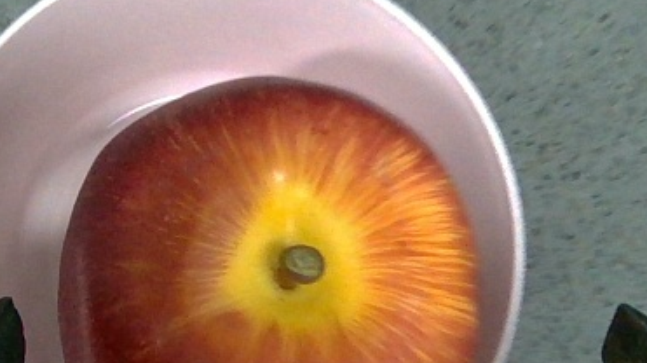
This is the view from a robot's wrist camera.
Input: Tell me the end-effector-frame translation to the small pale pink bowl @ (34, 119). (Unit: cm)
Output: left: 5.4cm, up: 0.8cm and forward: 5.7cm
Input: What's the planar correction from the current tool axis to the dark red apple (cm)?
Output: left: 0.6cm and up: 0.3cm
